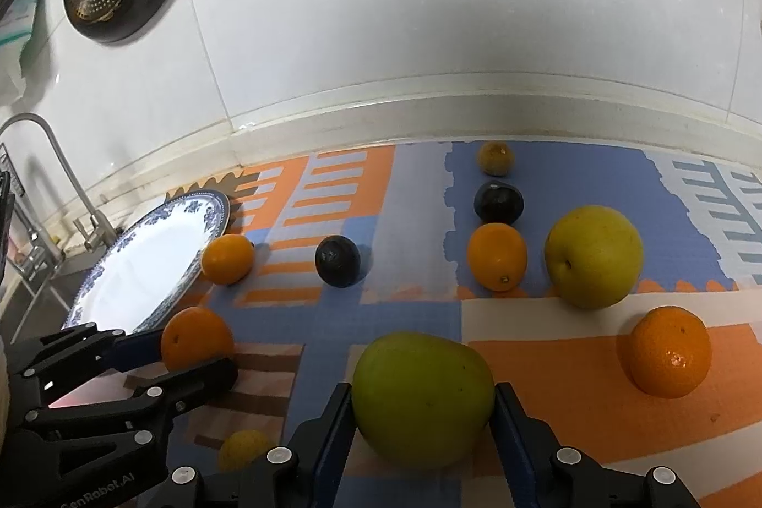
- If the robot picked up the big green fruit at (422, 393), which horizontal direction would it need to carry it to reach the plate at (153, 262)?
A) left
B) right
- A
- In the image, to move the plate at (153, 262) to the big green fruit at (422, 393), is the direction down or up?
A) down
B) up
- A
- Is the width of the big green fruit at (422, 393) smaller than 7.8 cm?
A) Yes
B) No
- A
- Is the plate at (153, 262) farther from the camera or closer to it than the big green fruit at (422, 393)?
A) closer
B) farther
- B
